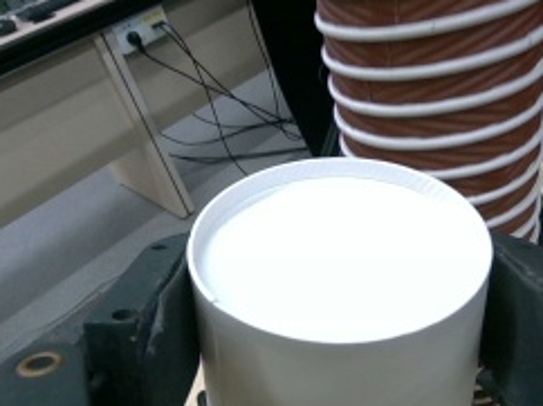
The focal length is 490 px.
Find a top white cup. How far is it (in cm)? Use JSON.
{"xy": [342, 299], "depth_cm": 8.0}
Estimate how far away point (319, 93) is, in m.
1.47
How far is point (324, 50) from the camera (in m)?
0.19
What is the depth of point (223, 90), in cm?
163.9
